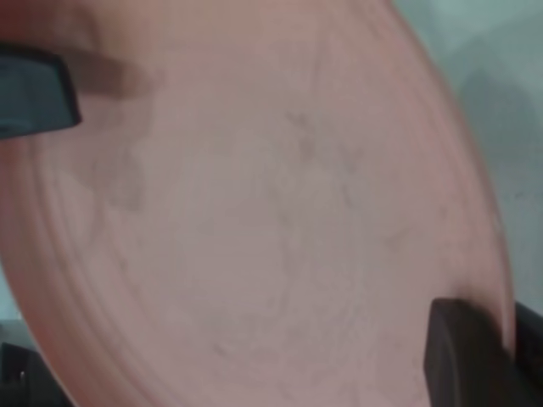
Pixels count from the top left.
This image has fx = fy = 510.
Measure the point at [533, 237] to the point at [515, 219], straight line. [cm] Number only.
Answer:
1.0
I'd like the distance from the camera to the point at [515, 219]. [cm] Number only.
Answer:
19.9
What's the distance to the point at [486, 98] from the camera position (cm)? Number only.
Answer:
21.5
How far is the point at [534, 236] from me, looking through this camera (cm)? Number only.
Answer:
19.1
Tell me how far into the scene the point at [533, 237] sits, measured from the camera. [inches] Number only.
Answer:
7.5
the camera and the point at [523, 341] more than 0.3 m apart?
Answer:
no
